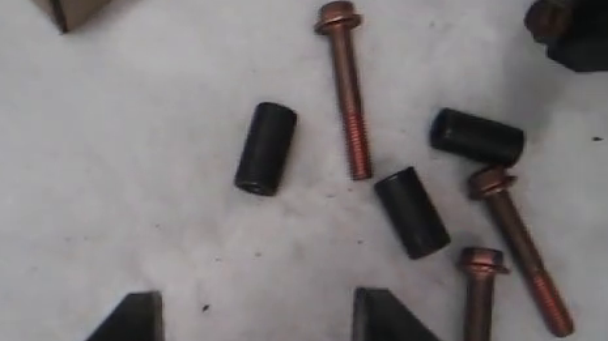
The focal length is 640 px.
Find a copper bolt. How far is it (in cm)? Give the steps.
Pixel: (339, 18)
Edges: (337, 2), (348, 158)
Size in pixels = sqrt((348 - 337)^2 + (158 - 2)^2) = 156 px
Actual size ≈ 6.5 cm
Distance from the camera = focal length * actual size / size in pixels = 640 * 6.5 / 156 = 26.7 cm
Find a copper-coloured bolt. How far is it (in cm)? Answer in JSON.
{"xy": [481, 264], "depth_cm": 25.8}
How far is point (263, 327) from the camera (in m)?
0.25
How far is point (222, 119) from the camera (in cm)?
26.4
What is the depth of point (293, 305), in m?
0.25
